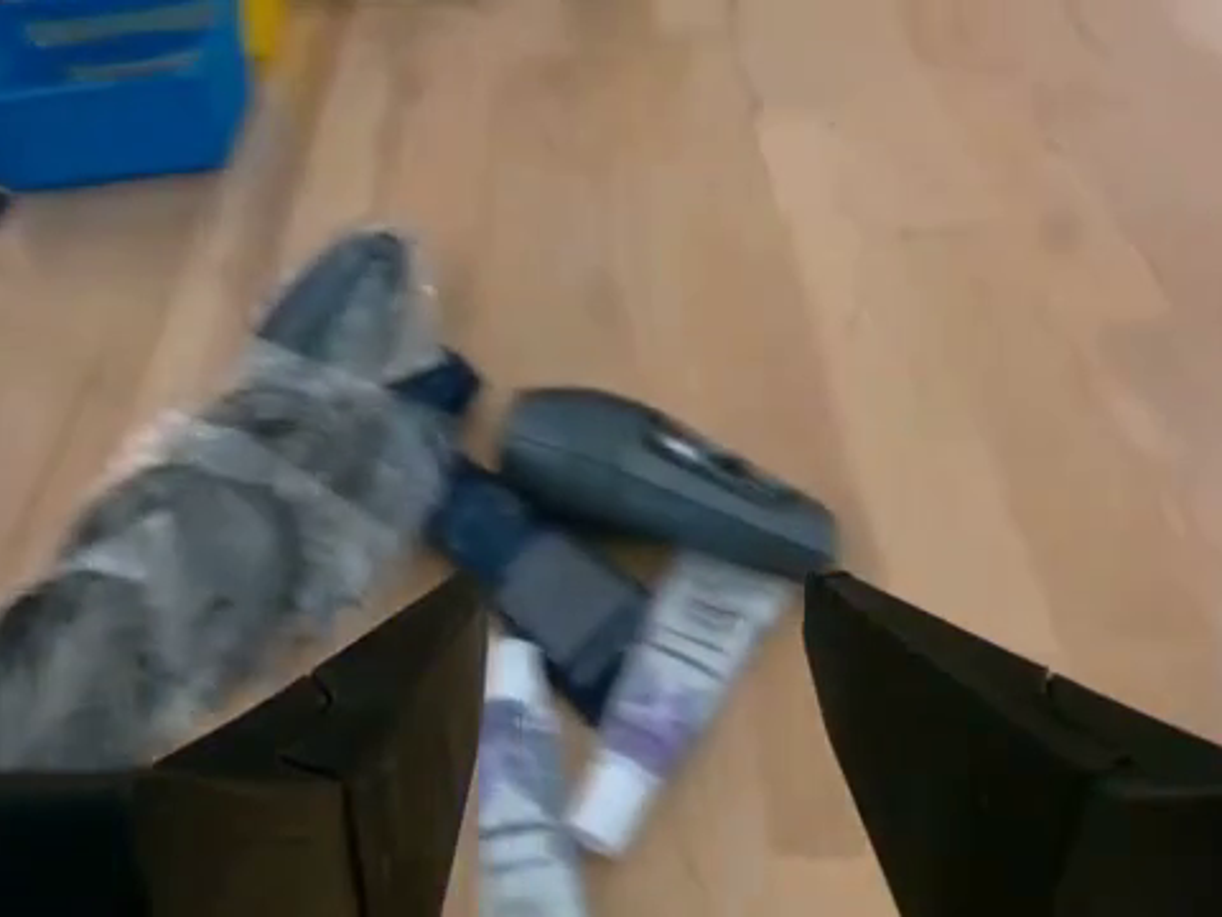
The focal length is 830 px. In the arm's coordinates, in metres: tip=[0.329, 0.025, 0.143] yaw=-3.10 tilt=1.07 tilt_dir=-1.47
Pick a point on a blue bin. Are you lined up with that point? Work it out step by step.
Blue bin: pixel (77, 90)
Going straight down, the gripper lands at: (665, 883)
Offset right in the picture ≈ -0.251 m
Offset up in the picture ≈ 0.333 m
Picture right, in the arm's axes = (cos(yaw), sin(yaw)) = (cos(-3.10), sin(-3.10)) = (-0.999, -0.042)
Picture up, in the arm's axes = (-sin(yaw), cos(yaw)) = (0.042, -0.999)
Move = offset right · picture right + offset up · picture up = -0.251 · (-0.999, -0.042) + 0.333 · (0.042, -0.999) = (0.265, -0.322) m
New position = tip + move = (0.329, 0.025) + (0.265, -0.322) = (0.594, -0.297) m
Length of the move = √(0.265² + (-0.322)²) = 0.417 m
Lined up (within 0.02 m)? 0.417 ≥ 0.02, so no
